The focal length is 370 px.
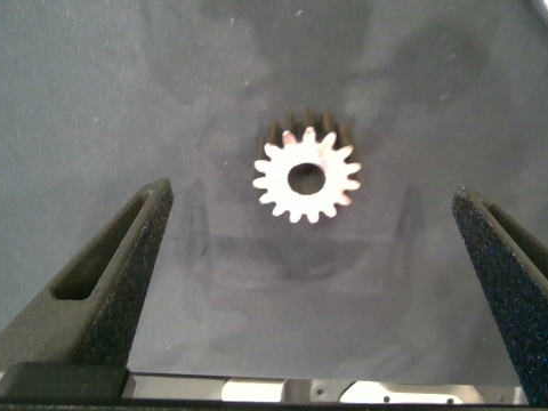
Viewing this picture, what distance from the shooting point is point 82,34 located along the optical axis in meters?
0.141

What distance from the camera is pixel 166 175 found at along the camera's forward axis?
173mm

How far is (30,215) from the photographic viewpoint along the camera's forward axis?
7.42 inches

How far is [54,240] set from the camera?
197 millimetres

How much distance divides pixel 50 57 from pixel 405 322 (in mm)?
225

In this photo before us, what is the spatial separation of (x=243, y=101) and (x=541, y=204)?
0.490ft

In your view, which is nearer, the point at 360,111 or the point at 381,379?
the point at 360,111

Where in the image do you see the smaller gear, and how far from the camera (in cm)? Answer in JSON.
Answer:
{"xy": [306, 177], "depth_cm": 15.3}

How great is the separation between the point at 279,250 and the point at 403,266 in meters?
0.068

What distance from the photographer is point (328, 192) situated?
0.492 ft

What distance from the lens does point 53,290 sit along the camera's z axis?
0.077m

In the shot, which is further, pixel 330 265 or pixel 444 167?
pixel 330 265

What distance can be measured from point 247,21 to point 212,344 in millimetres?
193

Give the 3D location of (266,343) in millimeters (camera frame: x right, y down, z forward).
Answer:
(-5, 89, 239)

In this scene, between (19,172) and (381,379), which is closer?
(19,172)

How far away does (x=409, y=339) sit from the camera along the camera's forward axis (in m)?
0.231

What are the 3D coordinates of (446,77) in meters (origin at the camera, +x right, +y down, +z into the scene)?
(0.068, -0.051, 0.144)

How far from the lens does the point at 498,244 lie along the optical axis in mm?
96
